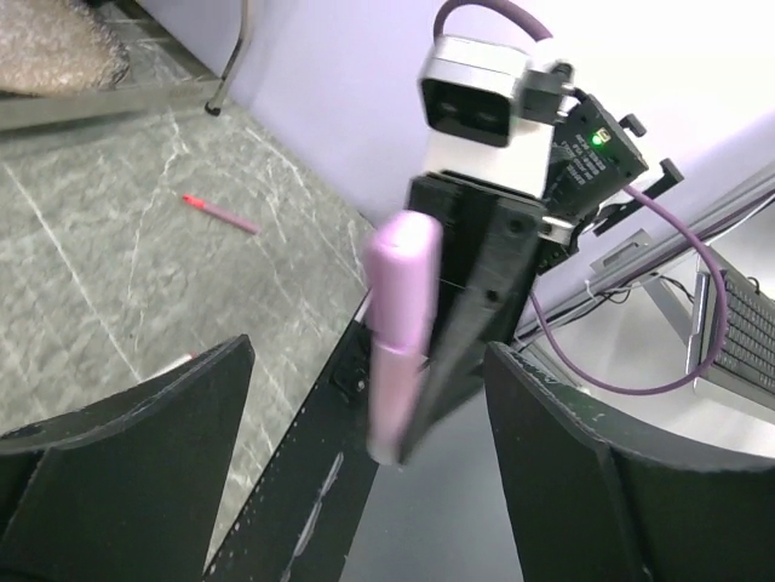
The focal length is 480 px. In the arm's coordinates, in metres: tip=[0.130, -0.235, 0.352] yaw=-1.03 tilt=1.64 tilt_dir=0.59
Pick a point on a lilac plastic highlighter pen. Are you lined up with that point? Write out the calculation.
Lilac plastic highlighter pen: pixel (402, 260)
Going straight down, the gripper lands at: (96, 573)
Gap right in the image: about -0.007 m (measured parallel to the ground, though from here the point appears right of the landing spot)
Gap up in the image: about 0.014 m
Image right, in the arm's axes = (cos(yaw), sin(yaw)) = (cos(-1.03), sin(-1.03)) = (0.515, -0.857)
Image up, in the arm's axes = (-sin(yaw), cos(yaw)) = (0.857, 0.515)
Move = gap right * image right + gap up * image up = -0.007 * (0.515, -0.857) + 0.014 * (0.857, 0.515) = (0.008, 0.013) m
New position = tip + move = (0.130, -0.235) + (0.008, 0.013) = (0.138, -0.222) m
Distance to move = sqrt(0.008^2 + 0.013^2) = 0.015 m
Lined up (within 0.02 m)? 0.015 < 0.02, so yes
